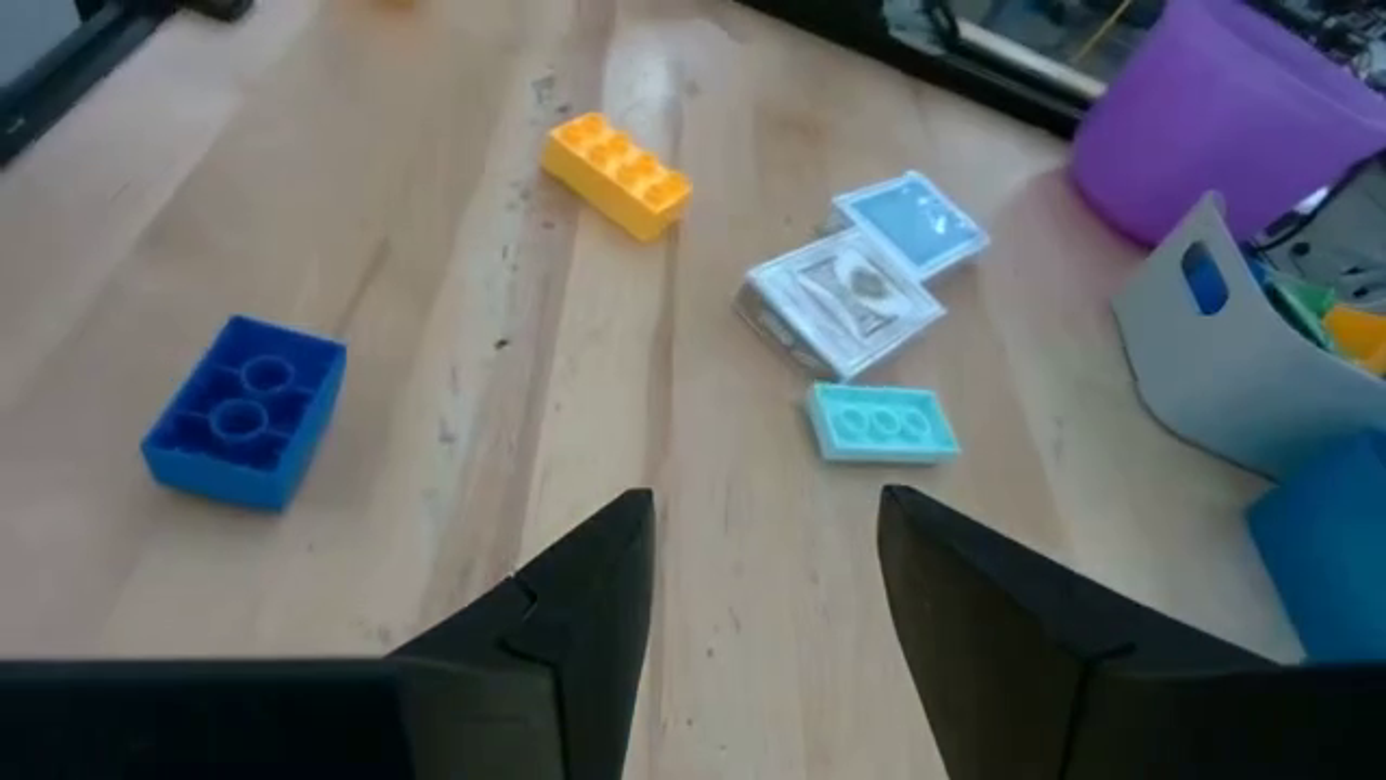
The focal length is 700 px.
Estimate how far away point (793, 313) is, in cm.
30.1
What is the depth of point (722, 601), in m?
0.230
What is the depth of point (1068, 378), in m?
0.388
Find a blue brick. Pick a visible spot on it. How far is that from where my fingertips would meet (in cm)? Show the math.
Where the fingertips would meet: at (766, 512), depth ≈ 10.9 cm
Blue brick: at (228, 445), depth ≈ 17.9 cm
Ahead = object depth - fingertip depth = 17.9 - 10.9 = 7.0 cm
Right of the fingertips ≈ -13.1 cm
Down from the fingertips ≈ -0.5 cm
Total distance = √(ahead² + right² + down²) = √(7.0² + (-13.1)² + (-0.5)²) = 14.9 cm
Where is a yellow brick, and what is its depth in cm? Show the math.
Location: (594, 159)
Edges: (592, 205), (635, 145)
Span in pixels = √((635 - 592)² + (205 - 145)²) = 74 px
Physical span ≈ 3.5 cm
Distance from the camera = focal length · physical span / span in pixels = 700 · 3.5 / 74 = 33.1 cm
